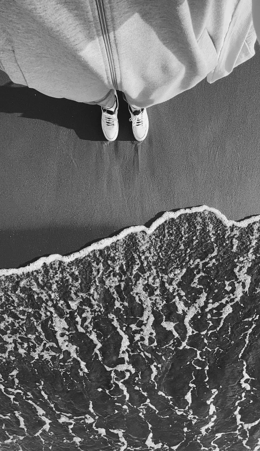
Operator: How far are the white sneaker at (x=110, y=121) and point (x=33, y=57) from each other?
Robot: 95 centimetres.
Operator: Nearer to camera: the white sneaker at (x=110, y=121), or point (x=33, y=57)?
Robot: Point (x=33, y=57).
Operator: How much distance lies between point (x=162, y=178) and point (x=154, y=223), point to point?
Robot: 25 centimetres.
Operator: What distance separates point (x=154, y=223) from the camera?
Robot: 214 centimetres.
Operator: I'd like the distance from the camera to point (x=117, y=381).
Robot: 232 centimetres.
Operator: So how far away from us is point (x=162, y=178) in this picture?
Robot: 215 centimetres.
